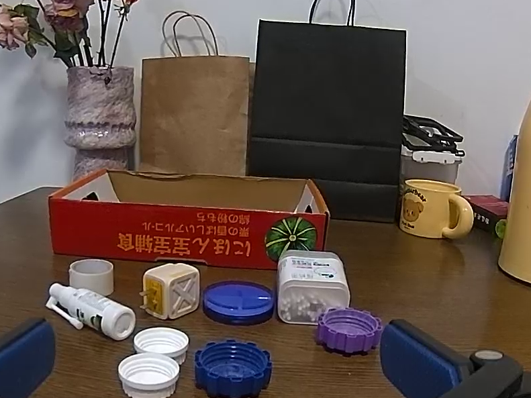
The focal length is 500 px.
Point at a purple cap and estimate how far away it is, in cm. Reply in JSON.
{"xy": [346, 330], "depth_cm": 38.2}
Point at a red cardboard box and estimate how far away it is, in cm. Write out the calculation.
Location: (111, 215)
Edge pixels: (49, 212), (326, 226)
Apparent size = √((326 − 49)² + (226 − 212)²) = 277 px
Real size ≈ 32.5 cm
Distance from the camera = focal length × real size ÷ apparent size = 500 × 32.5 ÷ 277 = 58.7 cm
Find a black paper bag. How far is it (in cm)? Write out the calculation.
Location: (327, 96)
Edge pixels: (253, 91), (403, 100)
Apparent size = √((403 − 253)² + (100 − 91)²) = 150 px
Real size ≈ 25.2 cm
Distance from the camera = focal length × real size ÷ apparent size = 500 × 25.2 ÷ 150 = 84.0 cm
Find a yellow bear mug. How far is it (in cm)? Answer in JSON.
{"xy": [436, 209], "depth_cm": 71.9}
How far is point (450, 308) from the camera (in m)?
0.47
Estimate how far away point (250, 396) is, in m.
0.32
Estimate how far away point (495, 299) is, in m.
0.49
